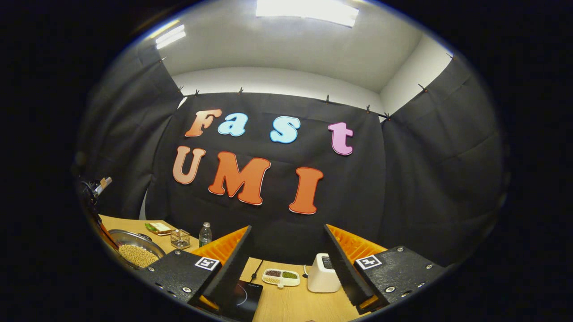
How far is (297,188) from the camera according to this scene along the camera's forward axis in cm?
79.4

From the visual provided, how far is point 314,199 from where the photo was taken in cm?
77.5

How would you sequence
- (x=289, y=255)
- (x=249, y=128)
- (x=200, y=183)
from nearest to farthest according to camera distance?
(x=289, y=255), (x=200, y=183), (x=249, y=128)

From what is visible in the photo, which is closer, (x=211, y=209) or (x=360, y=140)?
(x=211, y=209)

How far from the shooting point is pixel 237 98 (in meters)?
1.081

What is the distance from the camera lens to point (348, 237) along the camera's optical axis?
0.359 feet

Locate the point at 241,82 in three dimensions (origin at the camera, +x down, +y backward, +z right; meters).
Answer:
(-1.378, -1.753, -0.681)

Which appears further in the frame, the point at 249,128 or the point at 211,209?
the point at 249,128

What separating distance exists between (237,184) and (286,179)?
0.931ft

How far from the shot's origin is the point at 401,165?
72.6 cm

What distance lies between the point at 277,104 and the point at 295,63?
4.961 feet

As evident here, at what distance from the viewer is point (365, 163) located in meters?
0.830

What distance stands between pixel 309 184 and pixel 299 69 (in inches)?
86.51

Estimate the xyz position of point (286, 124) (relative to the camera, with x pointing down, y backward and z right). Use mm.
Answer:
(-298, -915, -8)

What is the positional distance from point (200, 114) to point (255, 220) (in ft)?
3.378

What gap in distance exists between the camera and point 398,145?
2.604ft

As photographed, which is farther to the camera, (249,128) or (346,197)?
(249,128)

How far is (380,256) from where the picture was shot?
0.202ft

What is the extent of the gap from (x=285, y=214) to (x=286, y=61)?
7.781 feet

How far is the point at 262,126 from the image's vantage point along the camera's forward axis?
92.1 centimetres

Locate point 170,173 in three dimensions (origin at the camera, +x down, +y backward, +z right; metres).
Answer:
(0.079, -0.813, -0.869)

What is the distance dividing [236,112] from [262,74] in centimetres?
140.2

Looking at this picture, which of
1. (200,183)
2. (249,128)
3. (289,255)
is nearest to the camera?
(289,255)
